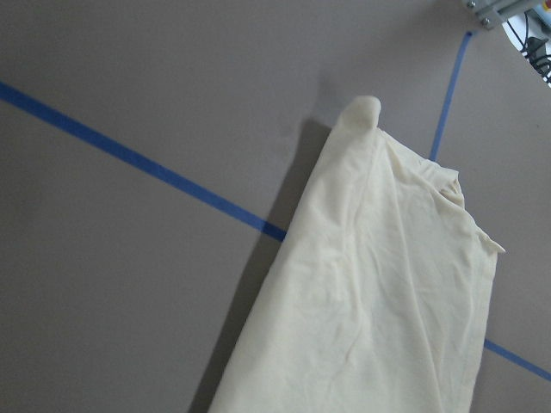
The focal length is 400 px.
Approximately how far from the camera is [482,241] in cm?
47.2

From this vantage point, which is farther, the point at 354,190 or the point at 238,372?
the point at 354,190

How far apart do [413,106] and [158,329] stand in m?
0.337

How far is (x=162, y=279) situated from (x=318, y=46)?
248 millimetres

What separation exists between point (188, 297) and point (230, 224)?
0.200 ft

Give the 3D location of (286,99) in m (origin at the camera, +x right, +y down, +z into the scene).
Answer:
(0.009, -0.094, 0.343)

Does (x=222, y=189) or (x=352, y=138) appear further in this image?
(x=352, y=138)

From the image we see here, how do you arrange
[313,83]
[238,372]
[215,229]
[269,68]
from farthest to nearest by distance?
1. [313,83]
2. [269,68]
3. [215,229]
4. [238,372]

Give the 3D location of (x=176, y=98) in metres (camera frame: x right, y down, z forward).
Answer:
(-0.072, -0.081, 0.292)

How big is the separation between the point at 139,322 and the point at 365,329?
189mm

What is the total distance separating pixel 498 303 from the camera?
1.565ft

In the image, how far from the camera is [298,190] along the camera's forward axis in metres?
0.342

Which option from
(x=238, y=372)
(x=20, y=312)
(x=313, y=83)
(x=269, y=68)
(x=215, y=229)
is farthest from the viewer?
(x=313, y=83)

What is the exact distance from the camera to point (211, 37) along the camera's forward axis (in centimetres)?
31.1

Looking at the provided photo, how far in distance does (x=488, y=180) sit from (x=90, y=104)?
0.446 m

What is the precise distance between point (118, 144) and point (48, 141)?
41mm

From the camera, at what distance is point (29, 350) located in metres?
0.232

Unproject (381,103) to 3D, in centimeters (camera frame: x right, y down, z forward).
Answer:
(10.7, -10.6, 40.5)

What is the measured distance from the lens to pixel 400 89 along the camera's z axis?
0.421 m

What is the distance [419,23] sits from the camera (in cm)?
44.6

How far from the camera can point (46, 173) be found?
24.5 cm

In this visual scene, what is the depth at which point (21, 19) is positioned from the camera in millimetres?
245

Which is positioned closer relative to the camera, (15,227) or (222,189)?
(15,227)
